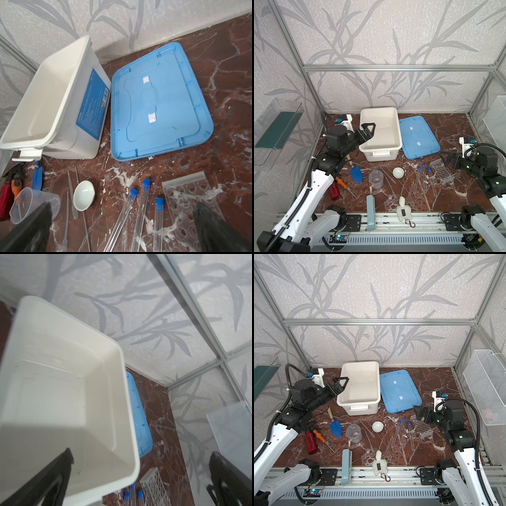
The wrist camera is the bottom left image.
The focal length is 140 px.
Q: Is the gap between the fingertips and the white bin located at (48, 395) smaller than 200 mm? (Y/N)
A: N
